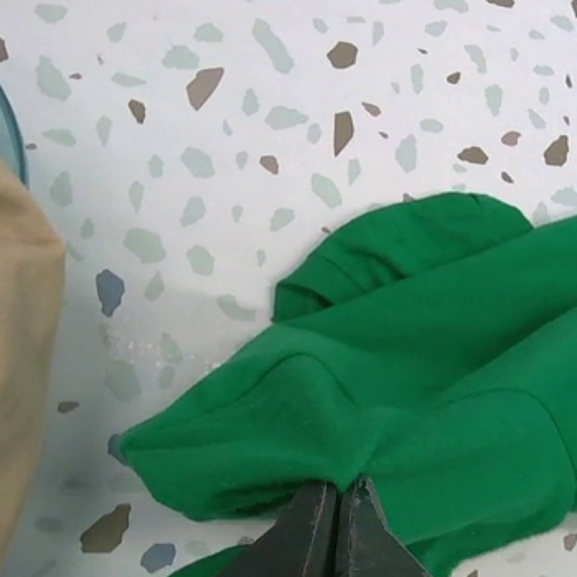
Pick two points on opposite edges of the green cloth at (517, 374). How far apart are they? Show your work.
Actual size ≈ 18.2 cm
Endpoints: (494, 199), (538, 531)
Apparent size = √((538 - 494)² + (531 - 199)²) = 335 px
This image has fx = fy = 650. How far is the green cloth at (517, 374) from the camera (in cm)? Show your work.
Depth = focal length · actual size / apparent size = 650 · 18.2 / 335 = 35.3 cm
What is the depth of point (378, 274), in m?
0.34
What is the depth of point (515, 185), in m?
0.38
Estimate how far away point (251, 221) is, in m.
0.32
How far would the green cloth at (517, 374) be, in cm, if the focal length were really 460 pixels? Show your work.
Depth = focal length · actual size / apparent size = 460 · 18.2 / 335 = 25.0 cm
